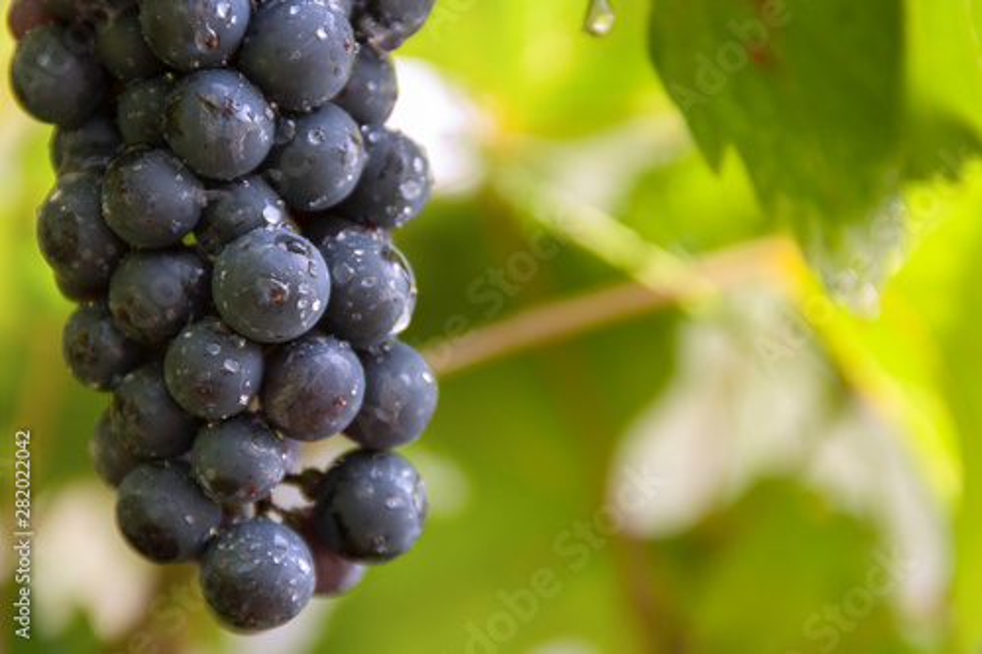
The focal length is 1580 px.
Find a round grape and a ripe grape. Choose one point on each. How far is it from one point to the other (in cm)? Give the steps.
Round grape: at (77, 232), depth ≈ 20.2 cm
Ripe grape: at (272, 285), depth ≈ 19.1 cm
Offset across the image ≈ 2.7 cm
Depth offset = 20.2 - 19.1 = 1.1 cm
Straight-line distance = √(offset across the image² + depth offset²) = √(2.7² + 1.1²) = 2.9 cm
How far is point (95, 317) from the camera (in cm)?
20.6
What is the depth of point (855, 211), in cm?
25.5
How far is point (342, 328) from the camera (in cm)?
20.2
